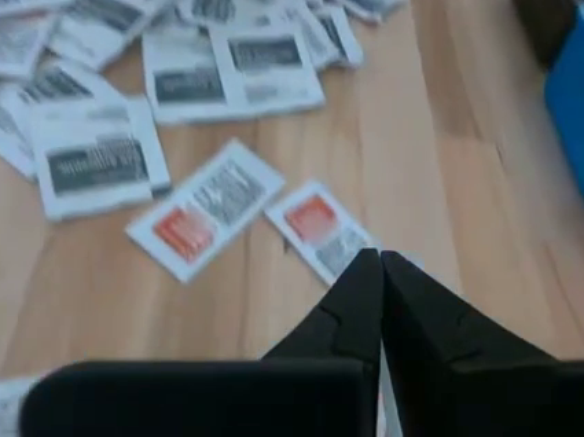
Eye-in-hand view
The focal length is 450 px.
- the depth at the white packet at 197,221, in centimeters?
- 19 cm
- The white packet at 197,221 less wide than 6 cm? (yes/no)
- Yes
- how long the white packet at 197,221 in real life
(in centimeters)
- 6 cm
